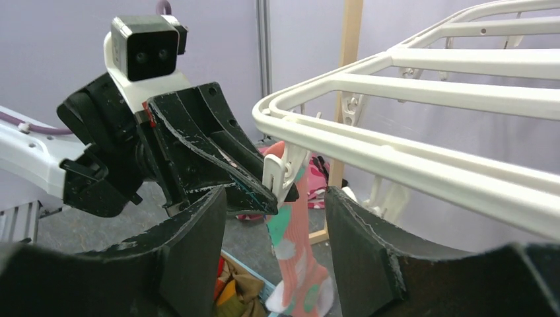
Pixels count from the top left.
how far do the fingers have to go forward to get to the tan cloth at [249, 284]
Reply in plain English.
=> The fingertips would draw even with the tan cloth at [249, 284] after a forward move of 0.053 meters.
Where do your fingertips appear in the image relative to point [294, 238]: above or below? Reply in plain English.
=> The fingertips appear above point [294, 238] in the image.
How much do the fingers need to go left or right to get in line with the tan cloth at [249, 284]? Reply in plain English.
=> The left-right offset of the tan cloth at [249, 284] with respect to the end effector is 0.045 meters left.
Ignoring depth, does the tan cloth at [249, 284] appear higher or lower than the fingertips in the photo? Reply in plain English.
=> The tan cloth at [249, 284] is lower in the photo.
